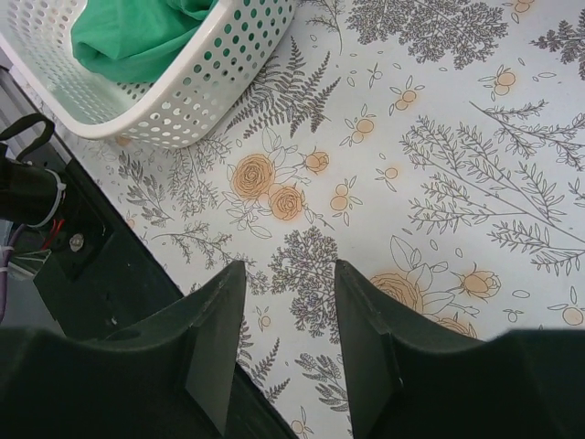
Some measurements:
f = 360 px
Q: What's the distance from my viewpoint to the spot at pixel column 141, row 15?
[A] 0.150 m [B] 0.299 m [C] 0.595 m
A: [B] 0.299 m
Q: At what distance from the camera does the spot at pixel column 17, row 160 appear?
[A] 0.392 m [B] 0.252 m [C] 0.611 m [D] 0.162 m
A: [A] 0.392 m
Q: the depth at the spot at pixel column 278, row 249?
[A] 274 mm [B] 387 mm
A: [A] 274 mm
